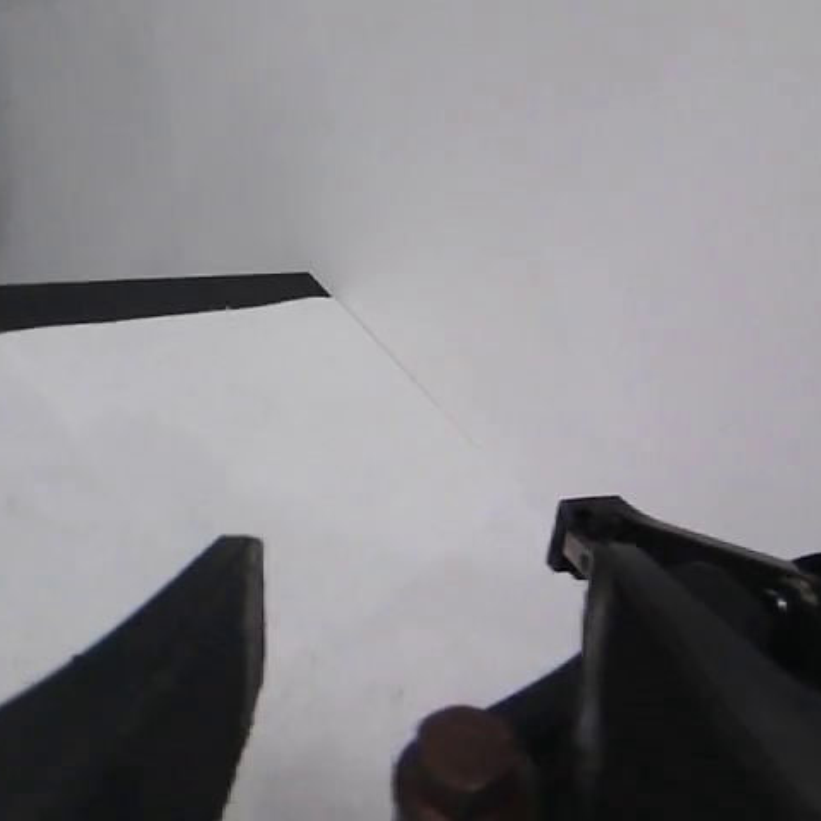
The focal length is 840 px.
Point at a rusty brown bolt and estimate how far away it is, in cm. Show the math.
Position in the image: (464, 768)
Opposite edges: (399, 763), (529, 763)
Size in the image = 529 - 399 = 130 px
True size ~ 2.0 cm
Distance from the camera = focal length * true size / size in the image = 840 * 2.0 / 130 = 12.9 cm
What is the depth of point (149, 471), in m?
0.547
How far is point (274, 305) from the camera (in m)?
0.794
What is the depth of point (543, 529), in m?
0.777
